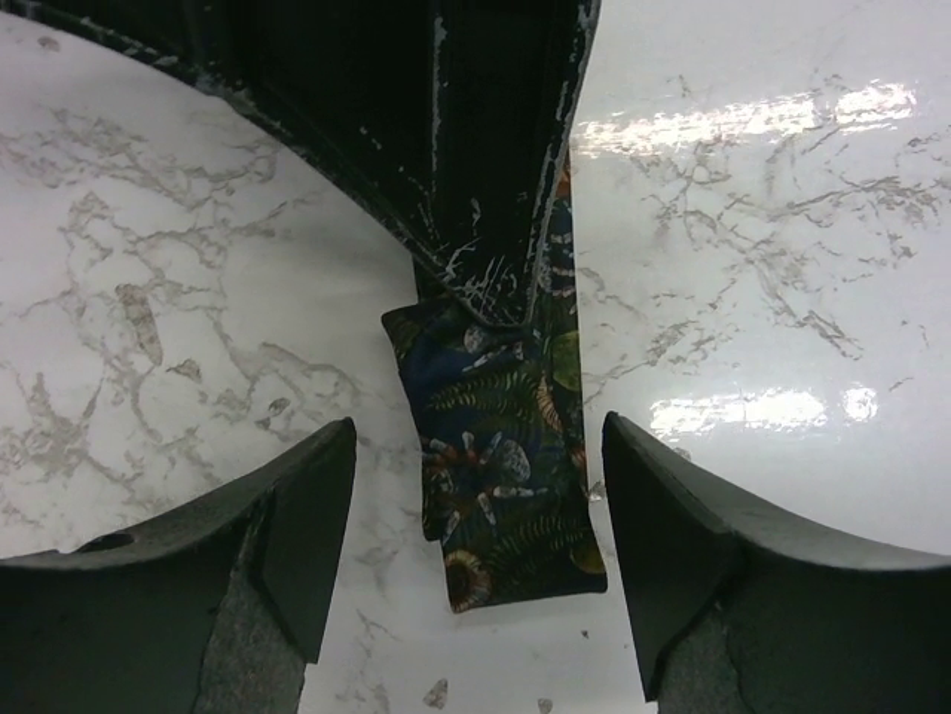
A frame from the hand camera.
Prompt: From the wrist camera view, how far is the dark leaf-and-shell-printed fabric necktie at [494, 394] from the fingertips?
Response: 0.012m.

